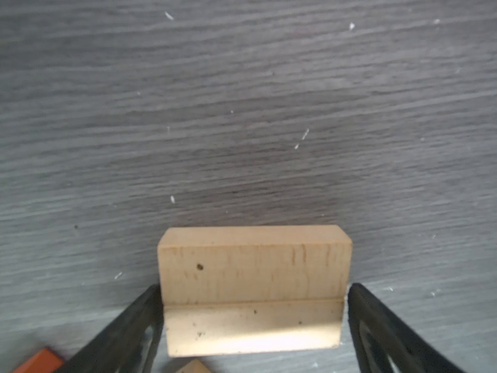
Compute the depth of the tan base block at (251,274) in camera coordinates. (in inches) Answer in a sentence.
The tan base block at (251,274) has a depth from the camera of 3.2 in.
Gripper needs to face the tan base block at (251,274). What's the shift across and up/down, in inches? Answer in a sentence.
Along its own axes, the gripper should go toward the tan base block at (251,274) by 0.0 in right and 0.8 in up.
